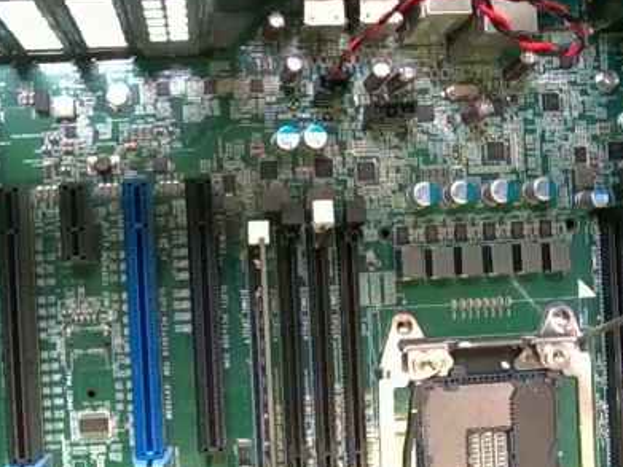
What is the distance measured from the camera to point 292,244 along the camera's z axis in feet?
0.672

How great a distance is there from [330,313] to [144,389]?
6.8 centimetres

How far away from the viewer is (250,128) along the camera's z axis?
0.216m

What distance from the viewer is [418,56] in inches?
8.92

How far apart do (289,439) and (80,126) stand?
0.127 m

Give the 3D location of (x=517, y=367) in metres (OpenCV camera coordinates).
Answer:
(0.071, 0.047, 0.225)

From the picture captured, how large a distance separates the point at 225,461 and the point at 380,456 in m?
0.053

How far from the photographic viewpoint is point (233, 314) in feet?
0.691

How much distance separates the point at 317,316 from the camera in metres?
0.211

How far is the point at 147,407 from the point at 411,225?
0.109 m

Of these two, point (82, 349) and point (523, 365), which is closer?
point (82, 349)

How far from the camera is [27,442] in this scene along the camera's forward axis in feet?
0.615

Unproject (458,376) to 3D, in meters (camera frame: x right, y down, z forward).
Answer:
(0.050, 0.050, 0.220)

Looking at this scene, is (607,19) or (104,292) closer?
(104,292)

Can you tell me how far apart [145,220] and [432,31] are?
0.367 feet

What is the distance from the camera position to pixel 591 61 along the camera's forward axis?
23.7 cm

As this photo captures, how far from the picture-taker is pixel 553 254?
224 mm

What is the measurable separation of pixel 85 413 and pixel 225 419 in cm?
4.7

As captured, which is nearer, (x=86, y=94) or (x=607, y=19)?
(x=86, y=94)

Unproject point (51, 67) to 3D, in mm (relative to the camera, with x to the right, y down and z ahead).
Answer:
(-87, -56, 205)

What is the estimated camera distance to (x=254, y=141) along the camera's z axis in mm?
216
